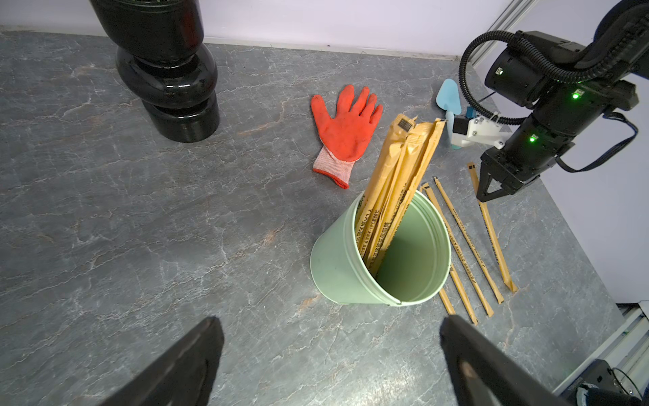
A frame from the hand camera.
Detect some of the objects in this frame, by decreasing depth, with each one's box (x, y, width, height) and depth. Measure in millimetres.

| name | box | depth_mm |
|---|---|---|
| yellow paper-wrapped stick | [467, 162, 51, 131] | 420 |
| red glove | [311, 85, 72, 104] | 420 |
| glossy black vase | [90, 0, 129, 142] | 227 |
| yellow paper-wrapped stick | [359, 165, 39, 92] | 216 |
| yellow paper-wrapped stick | [355, 114, 60, 142] | 176 |
| yellow paper-wrapped stick | [365, 123, 65, 153] | 166 |

